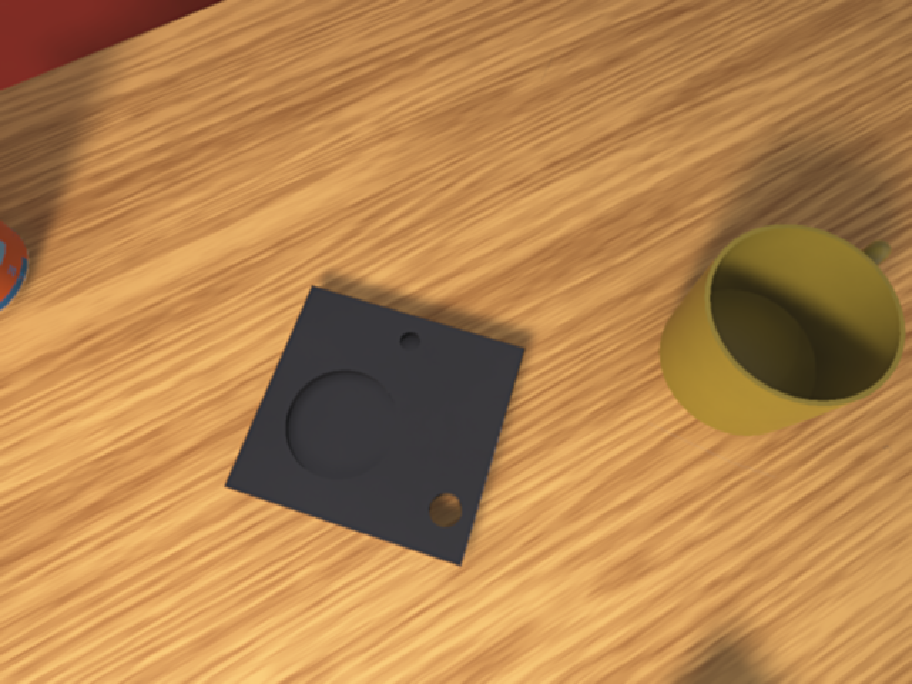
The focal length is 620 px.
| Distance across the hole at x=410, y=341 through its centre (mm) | 10 |
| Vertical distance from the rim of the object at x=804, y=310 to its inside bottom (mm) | 62 |
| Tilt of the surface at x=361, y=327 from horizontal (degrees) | 0 |
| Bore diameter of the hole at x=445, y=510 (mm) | 15 |
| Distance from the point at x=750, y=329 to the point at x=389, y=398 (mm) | 191 |
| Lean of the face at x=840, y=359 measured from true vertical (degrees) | 1 |
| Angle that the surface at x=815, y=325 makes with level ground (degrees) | 88 |
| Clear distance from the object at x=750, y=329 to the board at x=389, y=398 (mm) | 71 |
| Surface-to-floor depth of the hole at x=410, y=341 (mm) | 6 |
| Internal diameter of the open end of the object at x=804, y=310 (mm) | 79 |
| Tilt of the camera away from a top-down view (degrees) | 20 |
